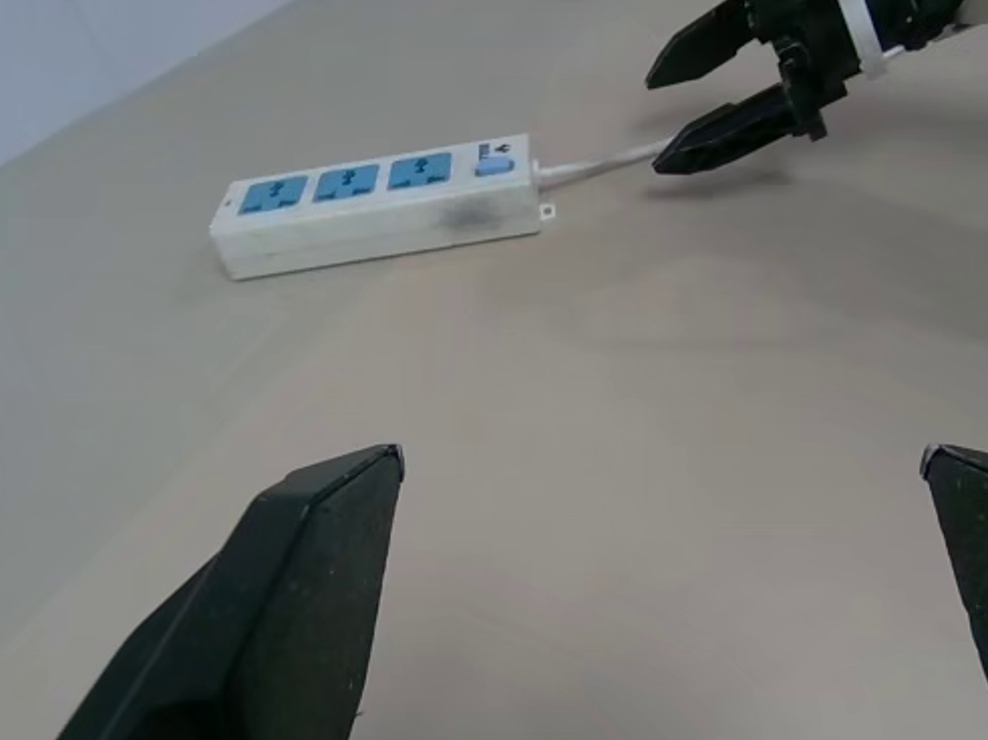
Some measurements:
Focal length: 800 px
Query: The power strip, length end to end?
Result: Around 6.5 inches long.
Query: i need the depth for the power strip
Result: Somewhere near 15.4 inches.
